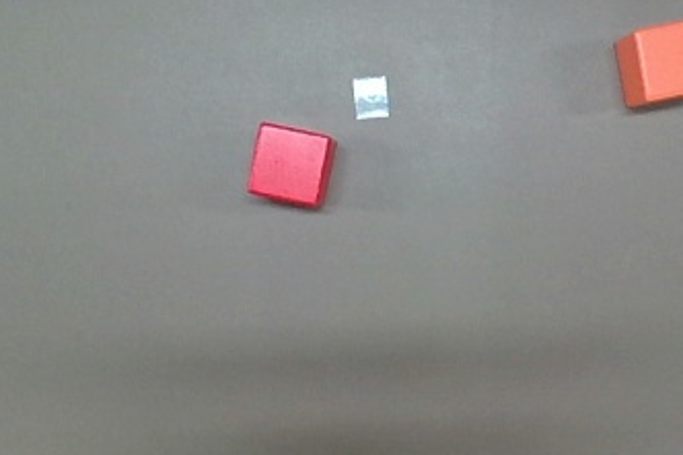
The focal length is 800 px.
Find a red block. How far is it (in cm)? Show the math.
Pixel: (663, 60)
Endpoints: (657, 25), (672, 98)
Size in the image = √((672 − 657)² + (98 − 25)²) = 75 px
Real size ≈ 5.0 cm
Distance = focal length × real size ÷ size in the image = 800 × 5.0 ÷ 75 = 53.3 cm
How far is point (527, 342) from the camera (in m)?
0.61
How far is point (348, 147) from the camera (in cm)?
58.9
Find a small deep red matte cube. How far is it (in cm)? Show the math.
Pixel: (293, 157)
Endpoints: (254, 157), (331, 173)
Size in the image = √((331 − 254)² + (173 − 157)²) = 79 px
Real size ≈ 5.3 cm
Distance = focal length × real size ÷ size in the image = 800 × 5.3 ÷ 79 = 53.7 cm
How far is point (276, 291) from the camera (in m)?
0.60
